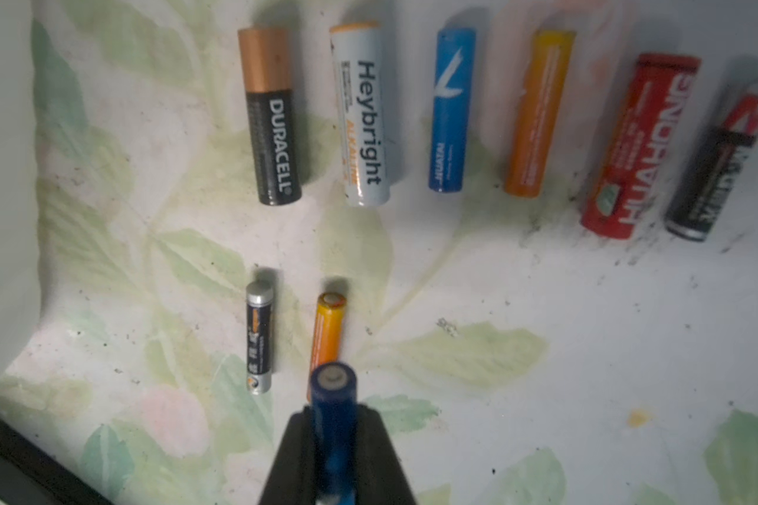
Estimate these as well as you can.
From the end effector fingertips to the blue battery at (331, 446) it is 0.011 meters.
